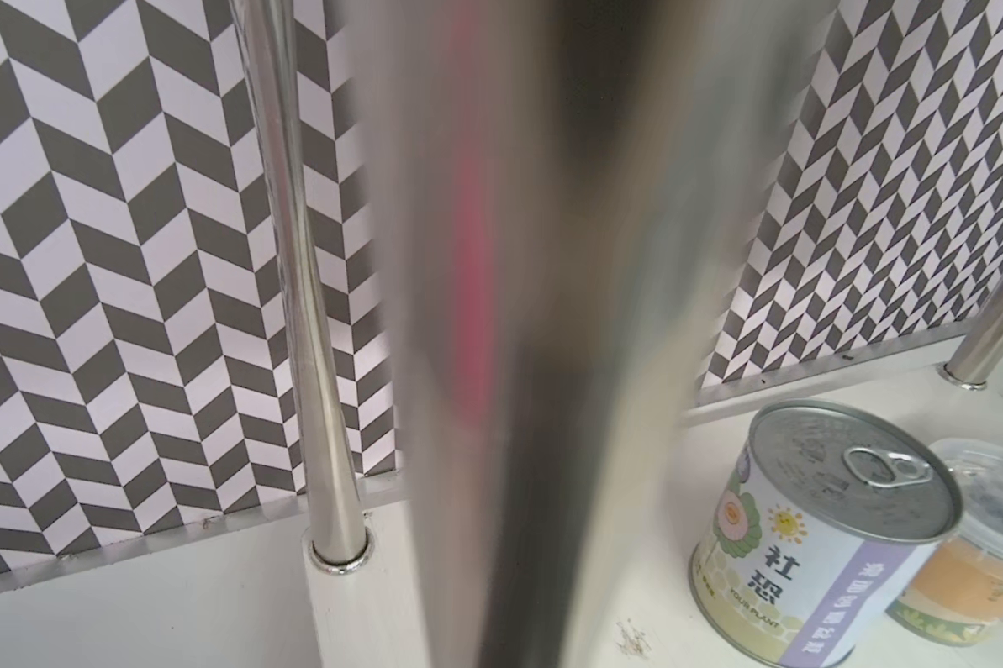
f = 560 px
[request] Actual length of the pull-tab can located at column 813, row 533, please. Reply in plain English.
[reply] I'd put the pull-tab can located at column 813, row 533 at 4.3 inches.
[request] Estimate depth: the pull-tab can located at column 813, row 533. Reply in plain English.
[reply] That's 8.0 inches.
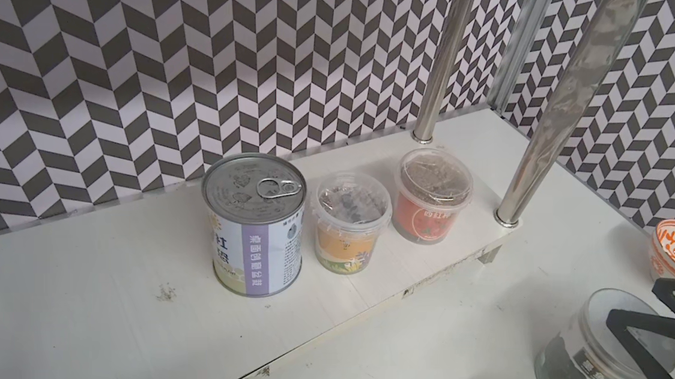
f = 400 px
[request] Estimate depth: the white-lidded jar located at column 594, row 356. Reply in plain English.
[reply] That's 13.9 inches.
